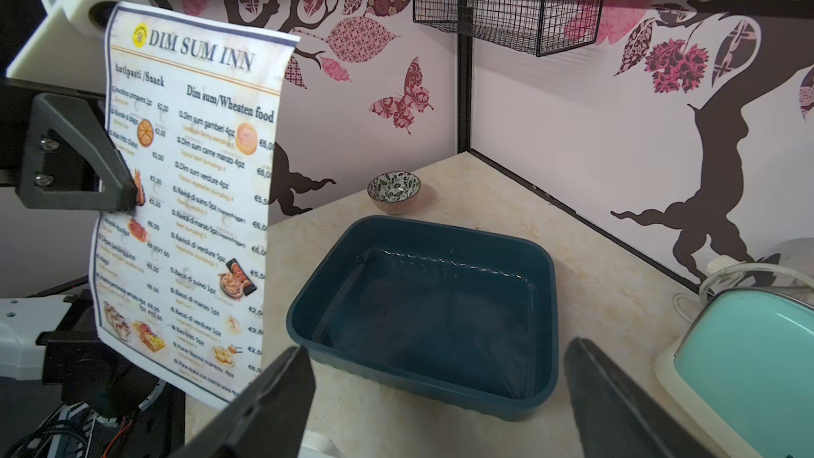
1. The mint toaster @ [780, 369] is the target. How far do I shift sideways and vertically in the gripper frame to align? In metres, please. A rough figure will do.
right: 0.31 metres; down: 0.19 metres
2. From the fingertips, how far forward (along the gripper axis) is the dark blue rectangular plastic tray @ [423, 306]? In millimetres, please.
307 millimetres
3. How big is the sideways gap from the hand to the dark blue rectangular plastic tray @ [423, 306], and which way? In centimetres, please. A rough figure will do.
left: 3 centimetres
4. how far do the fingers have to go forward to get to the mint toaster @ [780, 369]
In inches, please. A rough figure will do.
5 inches
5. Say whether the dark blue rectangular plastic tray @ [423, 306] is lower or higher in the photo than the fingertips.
higher
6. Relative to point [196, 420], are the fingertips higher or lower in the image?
higher
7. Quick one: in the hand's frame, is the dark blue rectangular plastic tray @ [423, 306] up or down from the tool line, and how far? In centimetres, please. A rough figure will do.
down: 31 centimetres
